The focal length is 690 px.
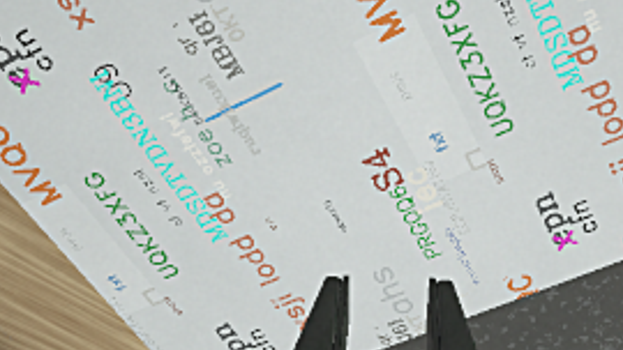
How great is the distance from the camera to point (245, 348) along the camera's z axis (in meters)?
0.32

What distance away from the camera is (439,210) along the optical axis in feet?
0.88

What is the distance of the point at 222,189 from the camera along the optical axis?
276mm

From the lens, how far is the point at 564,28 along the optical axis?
0.23 m

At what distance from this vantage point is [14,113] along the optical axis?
271 millimetres

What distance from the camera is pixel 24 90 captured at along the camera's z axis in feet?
0.87

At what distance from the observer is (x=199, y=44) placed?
9.79 inches
